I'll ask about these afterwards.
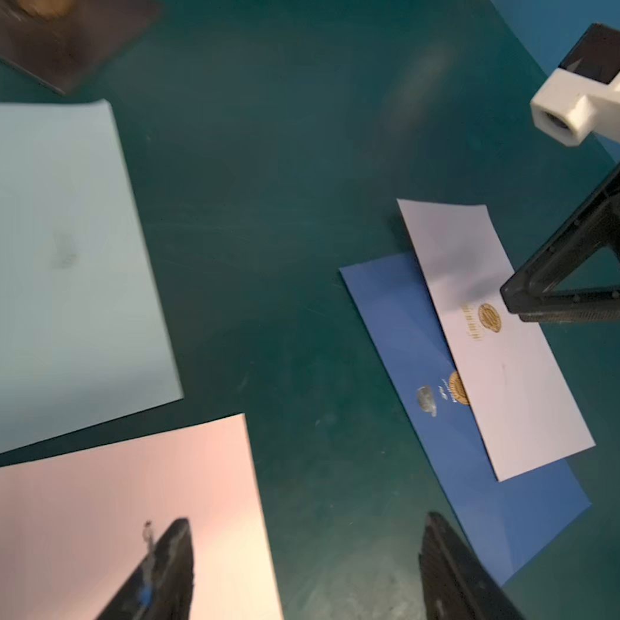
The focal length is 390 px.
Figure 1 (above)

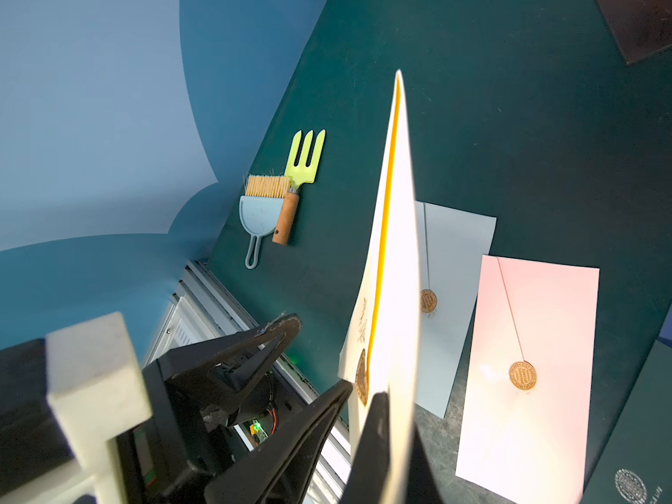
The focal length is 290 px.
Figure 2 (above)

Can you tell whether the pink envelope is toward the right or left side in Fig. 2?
Right

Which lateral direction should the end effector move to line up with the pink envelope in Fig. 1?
Left

